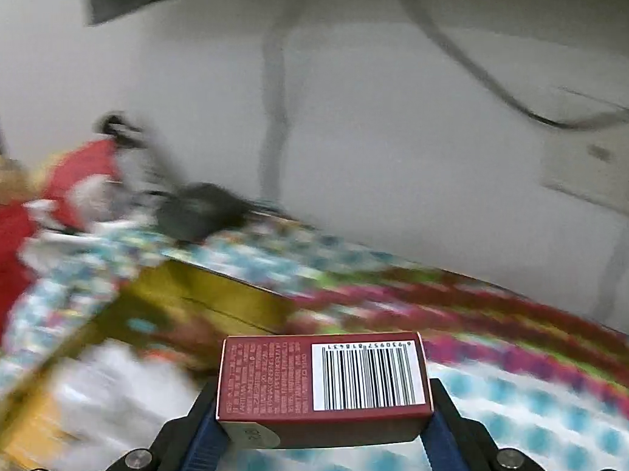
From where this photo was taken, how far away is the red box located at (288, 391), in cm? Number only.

10.2

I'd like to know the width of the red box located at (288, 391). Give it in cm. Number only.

3.6

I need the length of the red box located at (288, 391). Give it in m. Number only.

0.061

